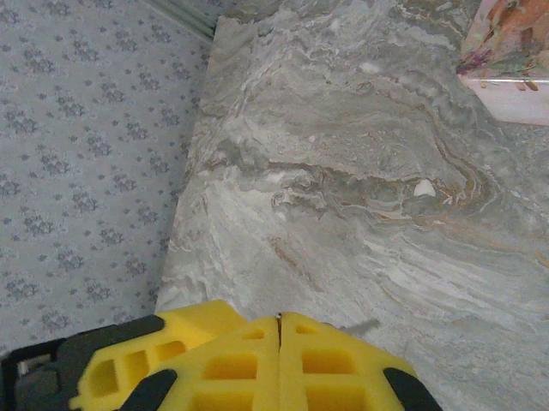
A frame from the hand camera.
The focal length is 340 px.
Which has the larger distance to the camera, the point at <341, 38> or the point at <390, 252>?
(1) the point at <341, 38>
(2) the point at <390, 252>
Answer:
(1) the point at <341, 38>
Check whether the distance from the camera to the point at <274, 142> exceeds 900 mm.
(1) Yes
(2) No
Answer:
(2) No
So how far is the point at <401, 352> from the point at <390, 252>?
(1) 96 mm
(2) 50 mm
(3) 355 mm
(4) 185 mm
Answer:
(1) 96 mm
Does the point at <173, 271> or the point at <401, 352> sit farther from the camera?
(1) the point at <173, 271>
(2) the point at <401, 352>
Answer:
(1) the point at <173, 271>
